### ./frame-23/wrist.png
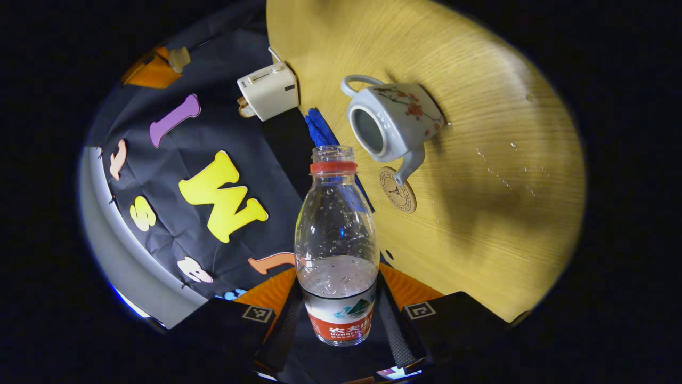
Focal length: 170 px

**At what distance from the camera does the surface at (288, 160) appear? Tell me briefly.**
Around 59.1 cm.

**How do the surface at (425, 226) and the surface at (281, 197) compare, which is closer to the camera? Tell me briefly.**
The closer one is the surface at (425, 226).

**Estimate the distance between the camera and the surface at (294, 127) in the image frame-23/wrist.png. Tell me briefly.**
Depth: 57.8 cm.

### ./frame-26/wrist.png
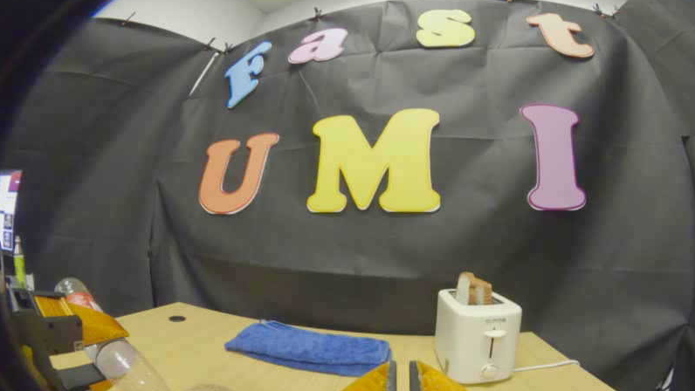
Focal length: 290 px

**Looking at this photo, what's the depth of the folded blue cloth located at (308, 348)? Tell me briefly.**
The depth is 49.4 cm.

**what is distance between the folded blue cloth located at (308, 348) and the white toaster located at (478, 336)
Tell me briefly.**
Around 34.5 cm.

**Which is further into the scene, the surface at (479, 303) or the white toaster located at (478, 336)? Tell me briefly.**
That's the surface at (479, 303).

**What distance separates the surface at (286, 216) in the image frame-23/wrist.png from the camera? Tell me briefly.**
Roughly 63.0 cm.

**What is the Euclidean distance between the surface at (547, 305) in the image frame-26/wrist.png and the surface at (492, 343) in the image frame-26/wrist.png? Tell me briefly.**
Roughly 28.9 cm.

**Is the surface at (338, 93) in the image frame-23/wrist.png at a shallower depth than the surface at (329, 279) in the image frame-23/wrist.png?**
No

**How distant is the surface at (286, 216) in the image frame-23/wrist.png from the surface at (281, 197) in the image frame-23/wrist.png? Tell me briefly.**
roughly 8.8 cm

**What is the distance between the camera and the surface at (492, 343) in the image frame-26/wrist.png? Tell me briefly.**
Maybe 33.2 cm.

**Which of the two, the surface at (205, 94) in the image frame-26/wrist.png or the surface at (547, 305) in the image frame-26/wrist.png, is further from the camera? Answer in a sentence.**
The surface at (205, 94) in the image frame-26/wrist.png is the farther one.

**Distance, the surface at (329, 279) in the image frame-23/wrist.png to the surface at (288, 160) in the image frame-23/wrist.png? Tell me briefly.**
Around 56.7 cm, point to point.

